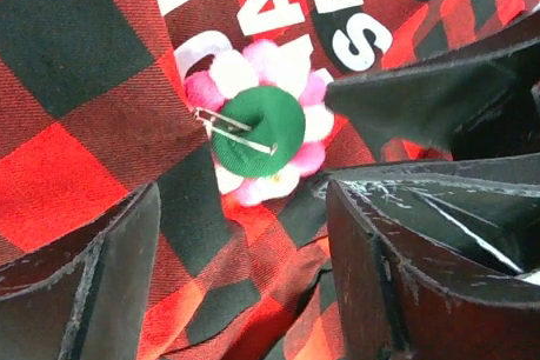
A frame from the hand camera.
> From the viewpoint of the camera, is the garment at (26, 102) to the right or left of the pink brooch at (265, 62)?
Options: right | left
left
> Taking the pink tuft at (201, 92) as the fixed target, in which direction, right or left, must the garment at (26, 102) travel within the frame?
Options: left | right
right
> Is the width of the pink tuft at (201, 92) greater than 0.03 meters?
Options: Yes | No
No
